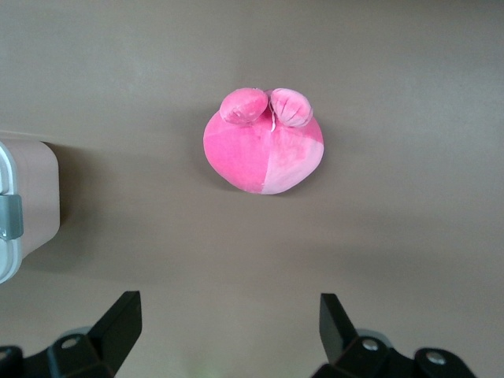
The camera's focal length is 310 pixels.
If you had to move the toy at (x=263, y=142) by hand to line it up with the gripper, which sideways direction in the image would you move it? Left.
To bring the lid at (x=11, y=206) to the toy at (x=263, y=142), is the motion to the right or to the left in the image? Right.
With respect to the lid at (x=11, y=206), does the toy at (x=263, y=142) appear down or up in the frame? Up.
